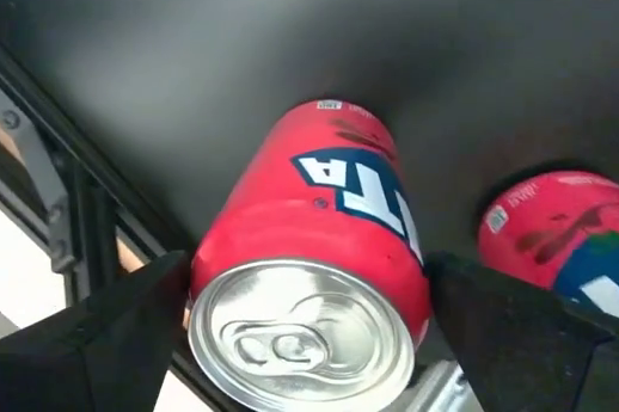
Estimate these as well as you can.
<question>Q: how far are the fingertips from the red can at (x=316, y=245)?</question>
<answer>0.024m, roughly.</answer>
